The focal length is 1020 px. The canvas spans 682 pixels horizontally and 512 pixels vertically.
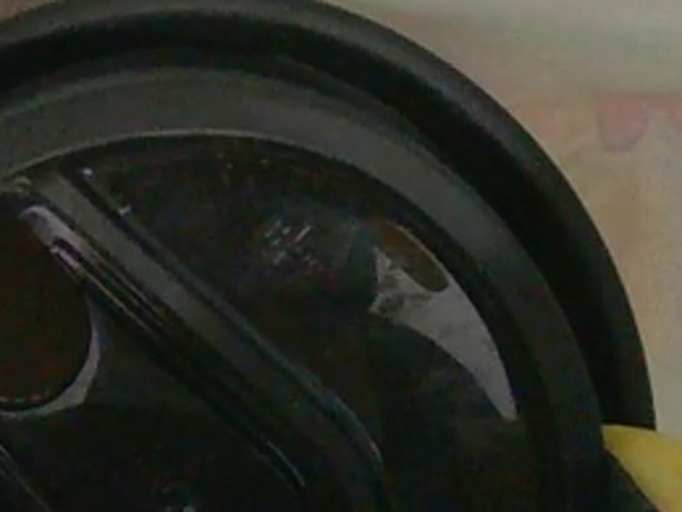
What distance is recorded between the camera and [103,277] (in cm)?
8.1

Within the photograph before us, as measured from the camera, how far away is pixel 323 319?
85 millimetres

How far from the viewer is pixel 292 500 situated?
86 millimetres

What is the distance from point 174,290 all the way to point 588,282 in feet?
0.128

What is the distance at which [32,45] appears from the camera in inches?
3.32

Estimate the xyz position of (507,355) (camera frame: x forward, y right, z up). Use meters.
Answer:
(0.087, 0.013, -0.008)

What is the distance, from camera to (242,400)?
0.274ft

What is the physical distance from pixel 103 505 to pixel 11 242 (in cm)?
2.3

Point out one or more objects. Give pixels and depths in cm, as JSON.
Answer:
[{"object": "takeout coffee", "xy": [187, 405], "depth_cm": 8.4}]

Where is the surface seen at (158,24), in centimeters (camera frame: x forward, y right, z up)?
(8.5, -1.6, 2.0)

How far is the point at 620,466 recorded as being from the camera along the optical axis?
3.53 inches

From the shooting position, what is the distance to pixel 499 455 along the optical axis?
0.087 m

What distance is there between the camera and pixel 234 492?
0.085 meters

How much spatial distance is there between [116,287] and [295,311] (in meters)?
0.014
